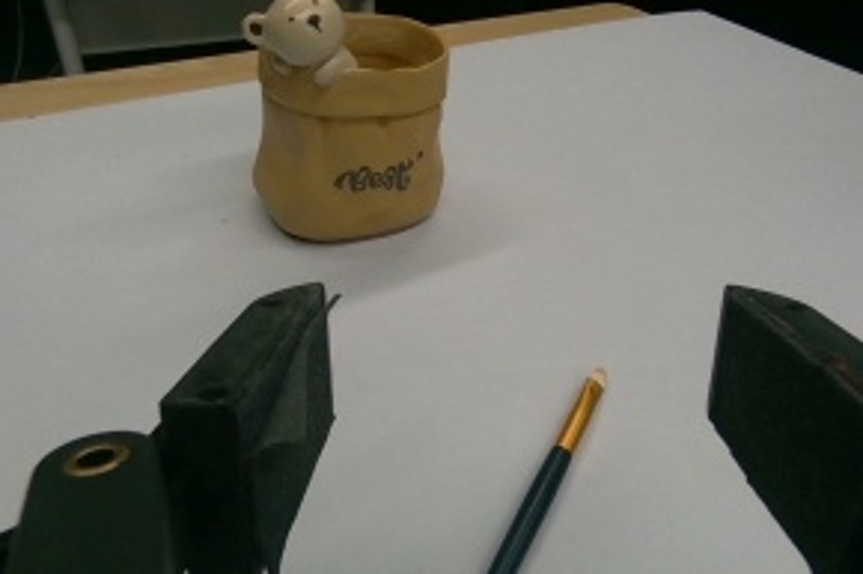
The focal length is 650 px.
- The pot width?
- around 7.2 cm
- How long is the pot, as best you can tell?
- around 10.2 cm
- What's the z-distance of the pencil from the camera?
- around 19.0 cm
